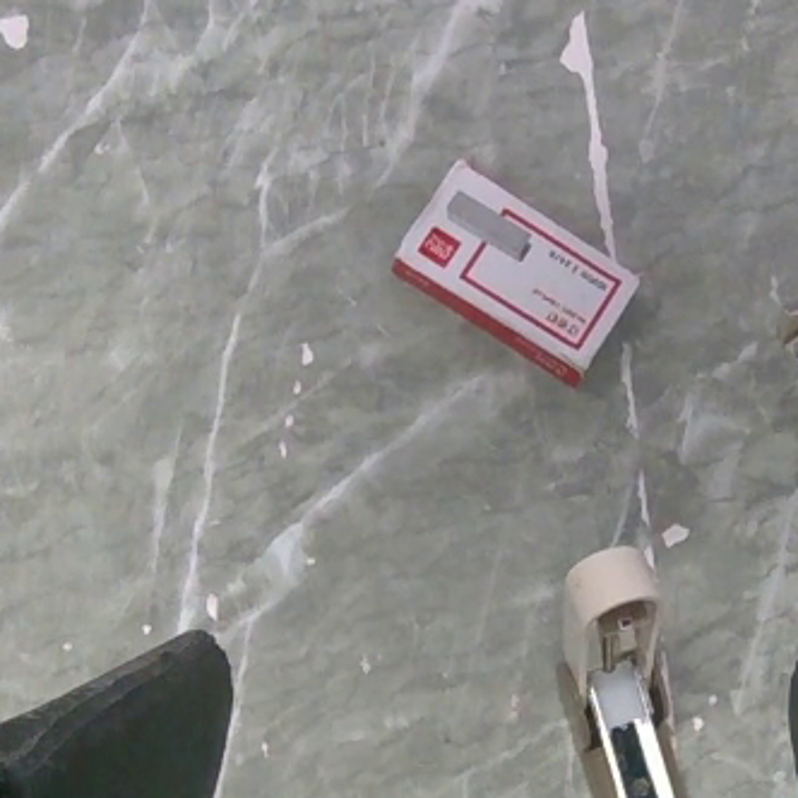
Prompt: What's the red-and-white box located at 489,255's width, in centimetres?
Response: 4.0

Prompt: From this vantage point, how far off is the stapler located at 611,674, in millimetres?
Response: 307

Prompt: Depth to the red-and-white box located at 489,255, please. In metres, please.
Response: 0.318

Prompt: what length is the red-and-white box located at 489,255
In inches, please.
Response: 2.6

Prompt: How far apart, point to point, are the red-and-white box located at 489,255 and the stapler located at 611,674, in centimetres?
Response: 13.2

